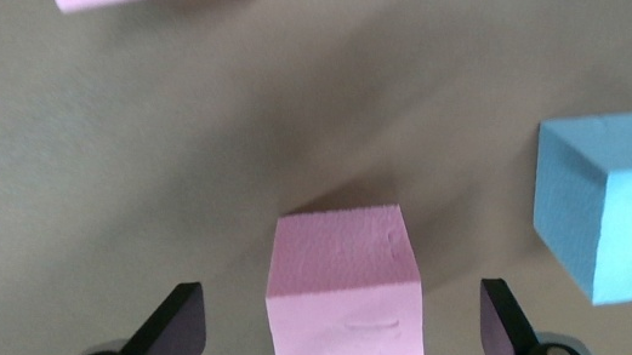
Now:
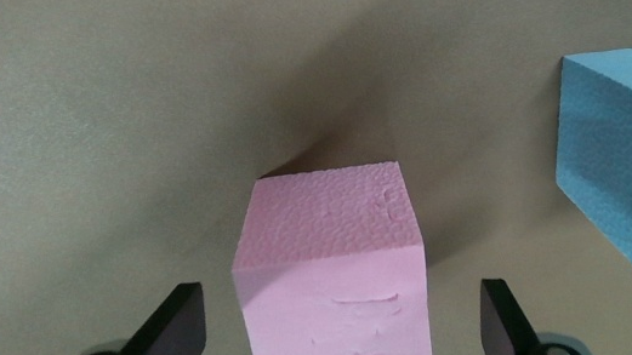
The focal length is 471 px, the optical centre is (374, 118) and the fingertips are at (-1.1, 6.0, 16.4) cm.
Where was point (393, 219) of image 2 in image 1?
[396, 259]
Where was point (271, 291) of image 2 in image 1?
[296, 316]
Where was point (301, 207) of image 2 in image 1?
[319, 245]
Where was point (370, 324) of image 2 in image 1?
[375, 345]
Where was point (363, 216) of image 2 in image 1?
[371, 254]
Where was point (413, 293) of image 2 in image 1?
[410, 321]
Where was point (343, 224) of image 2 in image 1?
[355, 262]
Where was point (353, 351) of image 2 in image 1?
out of view
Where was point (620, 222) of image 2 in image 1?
[581, 266]
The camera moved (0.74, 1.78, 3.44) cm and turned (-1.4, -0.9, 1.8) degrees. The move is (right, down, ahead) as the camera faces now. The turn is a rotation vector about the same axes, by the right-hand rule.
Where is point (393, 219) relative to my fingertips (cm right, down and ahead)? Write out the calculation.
In image 1: (396, 259)
Lens distortion: small
Without the rotation = (396, 259) rotated by (1.4, 0.9, -1.8) degrees = (407, 246)
Parallax in y = 246 - 219 = 27 px
Pixels from centre = 246 - 118 = 128 px
Depth = (focal length * move down - pixels from centre * move ahead) / parallax = (471 * 1.78 - 128 * 3.44) / 27 = (838.38 - 440.32) / 27 = 398.06 / 27 = 14.7 cm
Right of the camera = (x - centre x) * depth / focal length = (393 - 374) * 14.7 / 471 = 0.6 cm
Down from the camera = (y - centre y) * depth / focal length = (219 - 118) * 14.7 / 471 = 3.2 cm
From the fingertips = (right, down, depth) - fingertips = (0.6, 3.2, 14.7) - (-1.1, 6.0, 16.4) = (1.7, -2.8, -1.7) cm
Between the fingers? no
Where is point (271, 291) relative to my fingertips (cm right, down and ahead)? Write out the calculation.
In image 1: (296, 316)
Lens distortion: small
Without the rotation = (296, 316) rotated by (1.4, 0.9, -1.8) degrees = (310, 304)
Parallax in x = 310 - 271 = 39 px
Pixels from centre = 310 - 374 = -64 px
Depth = (focal length * move right - pixels from centre * move ahead) / parallax = (471 * 0.74 - (-64) * 3.44) / 39 = (348.54 - (-220.16)) / 39 = 568.7 / 39 = 14.6 cm
Right of the camera = (x - centre x) * depth / focal length = (271 - 374) * 14.6 / 471 = -3.2 cm
Down from the camera = (y - centre y) * depth / focal length = (291 - 118) * 14.6 / 471 = 5.4 cm
From the fingertips = (right, down, depth) - fingertips = (-3.2, 5.4, 14.6) - (-1.1, 6.0, 16.4) = (-2.1, -0.6, -1.8) cm
Between the fingers? maybe
